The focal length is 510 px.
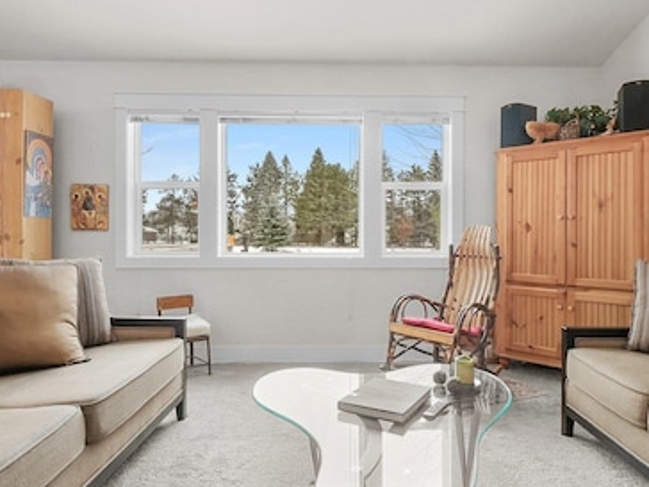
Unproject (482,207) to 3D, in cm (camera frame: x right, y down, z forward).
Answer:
(137, -31, 435)

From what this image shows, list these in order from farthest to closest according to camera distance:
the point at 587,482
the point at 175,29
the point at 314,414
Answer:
1. the point at 175,29
2. the point at 587,482
3. the point at 314,414

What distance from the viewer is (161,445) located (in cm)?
268

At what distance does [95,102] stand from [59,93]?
0.98ft

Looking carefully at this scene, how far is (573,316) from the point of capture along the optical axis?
12.0 feet

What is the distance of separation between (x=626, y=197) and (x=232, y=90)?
3149 millimetres

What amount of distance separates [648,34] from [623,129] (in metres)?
0.82

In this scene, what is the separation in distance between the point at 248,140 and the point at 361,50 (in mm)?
1220

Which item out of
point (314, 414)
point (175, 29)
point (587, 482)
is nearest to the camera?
point (314, 414)

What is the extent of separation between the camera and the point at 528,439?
2692 millimetres

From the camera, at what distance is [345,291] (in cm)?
438

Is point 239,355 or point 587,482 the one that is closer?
point 587,482

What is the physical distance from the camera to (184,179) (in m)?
4.46

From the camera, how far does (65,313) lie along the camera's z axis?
2510mm

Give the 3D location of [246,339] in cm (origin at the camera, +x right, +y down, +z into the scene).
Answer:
(-65, 81, 438)

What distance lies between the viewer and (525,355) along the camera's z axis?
12.9ft

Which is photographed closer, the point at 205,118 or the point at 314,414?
the point at 314,414

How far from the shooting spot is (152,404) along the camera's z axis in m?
2.56

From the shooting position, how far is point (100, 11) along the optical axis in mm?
3621

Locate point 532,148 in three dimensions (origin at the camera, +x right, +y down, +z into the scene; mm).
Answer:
(1614, -734, 3883)

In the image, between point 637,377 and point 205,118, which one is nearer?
point 637,377

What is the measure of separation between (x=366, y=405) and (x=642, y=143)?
280cm

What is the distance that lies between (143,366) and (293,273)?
2.07 metres
